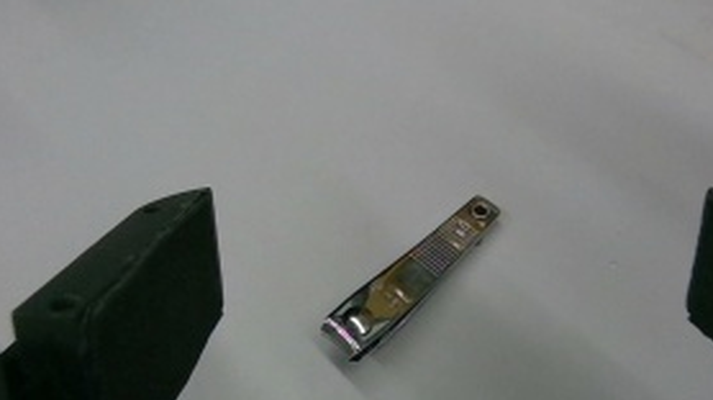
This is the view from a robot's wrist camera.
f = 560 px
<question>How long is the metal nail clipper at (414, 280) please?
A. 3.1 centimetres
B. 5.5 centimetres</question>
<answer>B. 5.5 centimetres</answer>
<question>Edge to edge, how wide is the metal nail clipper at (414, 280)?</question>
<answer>1.1 centimetres</answer>
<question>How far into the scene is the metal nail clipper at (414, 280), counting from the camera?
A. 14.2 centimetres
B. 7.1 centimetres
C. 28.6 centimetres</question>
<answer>A. 14.2 centimetres</answer>
